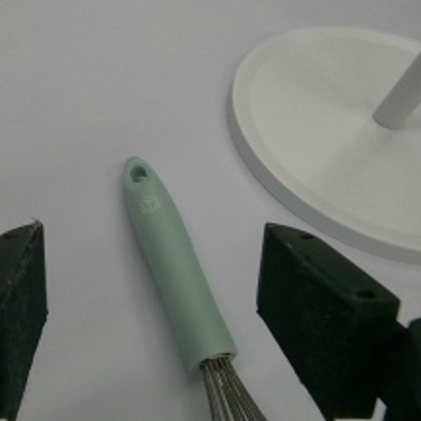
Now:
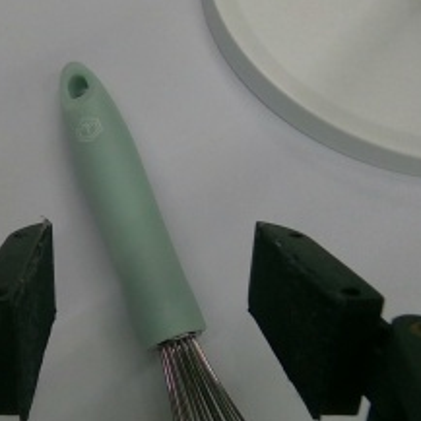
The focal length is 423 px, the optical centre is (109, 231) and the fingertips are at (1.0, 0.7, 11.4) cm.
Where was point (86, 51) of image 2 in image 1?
[141, 150]
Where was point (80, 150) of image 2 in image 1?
[141, 221]
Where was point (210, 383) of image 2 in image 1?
[241, 393]
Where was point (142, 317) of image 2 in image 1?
[185, 341]
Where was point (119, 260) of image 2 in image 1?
[168, 302]
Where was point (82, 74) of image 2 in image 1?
[142, 166]
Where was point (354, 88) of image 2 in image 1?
[345, 193]
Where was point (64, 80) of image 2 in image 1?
[127, 169]
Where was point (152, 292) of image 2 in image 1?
[195, 322]
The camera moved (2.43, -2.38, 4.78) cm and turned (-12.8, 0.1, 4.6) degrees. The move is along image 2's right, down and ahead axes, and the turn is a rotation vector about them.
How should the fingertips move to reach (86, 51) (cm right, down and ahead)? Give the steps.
In image 1: (141, 150)
Lens distortion: small
Without the rotation = (141, 150) rotated by (12.8, -0.1, -4.6) degrees = (131, 43)
Parallax in x = 131 - 86 = 45 px
Pixels from centre = 131 - 109 = 22 px
Depth = (focal length * move right - pixels from centre * move ahead) / parallax = (423 * 2.43 - 22 * 4.78) / 45 = (1027.89 - 105.16) / 45 = 922.73 / 45 = 20.5 cm
Right of the camera = (x - centre x) * depth / focal length = (86 - 109) * 20.5 / 423 = -1.1 cm
Down from the camera = (y - centre y) * depth / focal length = (51 - 231) * 20.5 / 423 = -8.7 cm
From the fingertips = (right, down, depth) - fingertips = (-1.1, -8.7, 20.5) - (1.0, 0.7, 11.4) = (-2.1, -9.4, 9.1) cm
Is that point where the fingertips would close? no
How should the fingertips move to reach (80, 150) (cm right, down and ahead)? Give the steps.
In image 1: (141, 221)
Lens distortion: small
Without the rotation = (141, 221) rotated by (12.8, -0.1, -4.6) degrees = (136, 122)
Parallax in x = 136 - 80 = 56 px
Pixels from centre = 136 - 109 = 27 px
Depth = (focal length * move right - pixels from centre * move ahead) / parallax = (423 * 2.43 - 27 * 4.78) / 56 = (1027.89 - 129.06) / 56 = 898.83 / 56 = 16.1 cm
Right of the camera = (x - centre x) * depth / focal length = (80 - 109) * 16.1 / 423 = -1.1 cm
Down from the camera = (y - centre y) * depth / focal length = (150 - 231) * 16.1 / 423 = -3.1 cm
From the fingertips = (right, down, depth) - fingertips = (-1.1, -3.1, 16.1) - (1.0, 0.7, 11.4) = (-2.1, -3.8, 4.7) cm
Is that point where the fingertips would close? no
